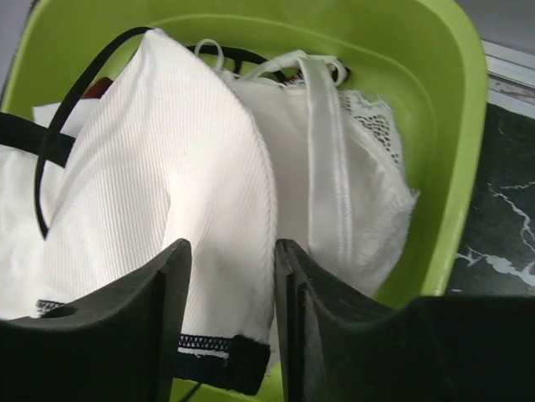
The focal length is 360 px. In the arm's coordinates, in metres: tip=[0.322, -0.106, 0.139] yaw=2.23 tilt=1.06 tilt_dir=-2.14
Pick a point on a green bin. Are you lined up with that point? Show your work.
Green bin: at (406, 43)
Going straight down, the gripper lands at: (231, 246)
Error right in the picture ≈ 0.064 m
Error up in the picture ≈ 0.107 m
Picture right, in the arm's axes = (cos(yaw), sin(yaw)) = (cos(2.23), sin(2.23)) = (-0.612, 0.790)
Picture up, in the arm's axes = (-sin(yaw), cos(yaw)) = (-0.790, -0.612)
Move = error right × picture right + error up × picture up = 0.064 × (-0.612, 0.790) + 0.107 × (-0.790, -0.612) = (-0.124, -0.015) m
Target = tip + move = (0.322, -0.106) + (-0.124, -0.015) = (0.198, -0.121) m
Distance to move = √((-0.124)² + (-0.015)²) = 0.125 m
Lined up (within 0.02 m)? 0.125 ≥ 0.02, so no
